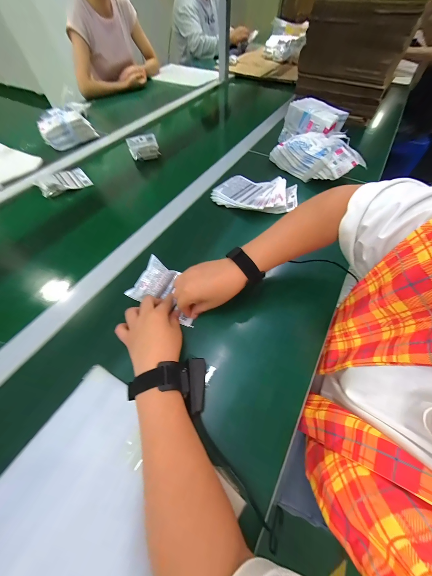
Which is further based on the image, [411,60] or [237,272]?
[411,60]

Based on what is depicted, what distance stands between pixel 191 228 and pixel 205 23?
5.567 feet

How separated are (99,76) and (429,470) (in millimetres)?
1632

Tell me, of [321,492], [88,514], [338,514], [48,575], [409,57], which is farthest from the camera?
[409,57]

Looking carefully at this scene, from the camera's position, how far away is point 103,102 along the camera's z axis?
97.3cm

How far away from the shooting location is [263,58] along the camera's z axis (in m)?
1.249

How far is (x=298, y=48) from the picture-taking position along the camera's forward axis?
44.13 inches

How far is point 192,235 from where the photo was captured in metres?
0.627

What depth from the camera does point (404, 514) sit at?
13.8 cm

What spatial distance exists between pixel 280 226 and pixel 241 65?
1.405m

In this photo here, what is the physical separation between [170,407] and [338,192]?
39.0cm

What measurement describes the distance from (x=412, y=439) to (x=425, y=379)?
54mm

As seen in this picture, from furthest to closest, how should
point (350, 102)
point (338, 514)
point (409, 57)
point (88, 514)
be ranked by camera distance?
point (409, 57) → point (350, 102) → point (88, 514) → point (338, 514)

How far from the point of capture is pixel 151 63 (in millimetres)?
1079

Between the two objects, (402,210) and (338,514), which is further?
(402,210)

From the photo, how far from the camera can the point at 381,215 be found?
0.240 m

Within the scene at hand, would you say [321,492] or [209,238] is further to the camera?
[209,238]

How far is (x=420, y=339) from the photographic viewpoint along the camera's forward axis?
19.4 cm

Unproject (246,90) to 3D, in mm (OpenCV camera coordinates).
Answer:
(173, -1106, 1100)

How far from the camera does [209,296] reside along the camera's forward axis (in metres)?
0.290

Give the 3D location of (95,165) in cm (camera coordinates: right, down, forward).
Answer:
(-48.0, -49.0, 78.4)

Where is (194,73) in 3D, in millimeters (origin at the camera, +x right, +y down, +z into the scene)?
(-123, -1248, 1140)

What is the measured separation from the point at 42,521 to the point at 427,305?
810 mm
